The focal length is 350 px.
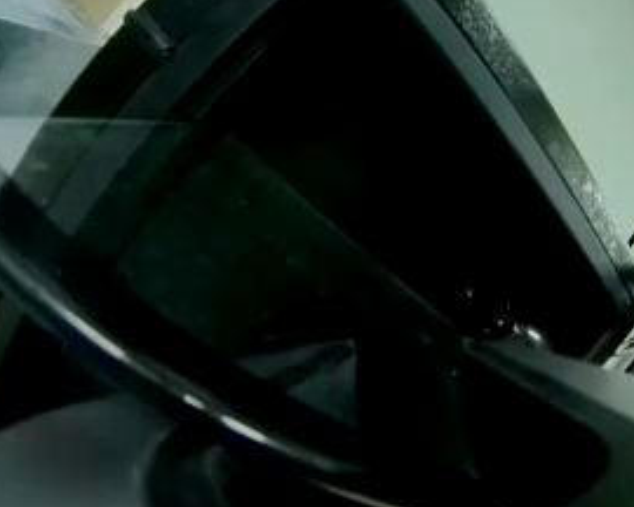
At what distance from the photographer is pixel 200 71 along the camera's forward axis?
0.118 meters

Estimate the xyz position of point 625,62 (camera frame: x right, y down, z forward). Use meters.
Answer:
(1.149, -0.685, 0.875)

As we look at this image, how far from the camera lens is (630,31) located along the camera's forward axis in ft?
2.709

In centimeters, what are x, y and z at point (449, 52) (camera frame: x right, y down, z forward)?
(5.3, -8.3, 12.4)

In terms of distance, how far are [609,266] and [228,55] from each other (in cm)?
25.8

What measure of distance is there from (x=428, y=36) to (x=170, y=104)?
0.357 feet

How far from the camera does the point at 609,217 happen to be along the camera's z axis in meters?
0.174

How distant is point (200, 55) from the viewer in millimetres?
115

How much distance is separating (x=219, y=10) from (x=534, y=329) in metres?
0.299

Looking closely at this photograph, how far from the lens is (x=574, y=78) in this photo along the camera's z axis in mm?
894

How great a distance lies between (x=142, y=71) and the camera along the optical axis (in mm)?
115

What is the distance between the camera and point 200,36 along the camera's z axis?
0.112m

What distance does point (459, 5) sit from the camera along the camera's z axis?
0.114 meters

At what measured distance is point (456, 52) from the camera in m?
0.124

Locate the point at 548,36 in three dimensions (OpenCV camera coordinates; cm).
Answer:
(72.8, -68.5, 83.1)
